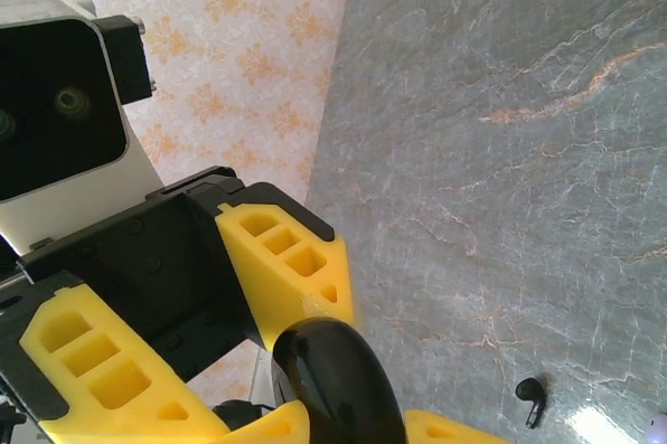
If a hook dragged the lavender earbud @ (663,436) horizontally until it reached the nearer side edge of the picture, would it move right or left?
A) right B) left
-> A
From the middle of the image, which direction, right or left, should a sideways sweep go so that it meets the black earbud @ (528,390) on its way to the border?
A) left B) right
-> B
Seen from the camera, does reaching the lavender earbud @ (663,436) from its right put the hand between the black earbud @ (528,390) and the lavender earbud @ (663,436)?
A) yes B) no
-> B
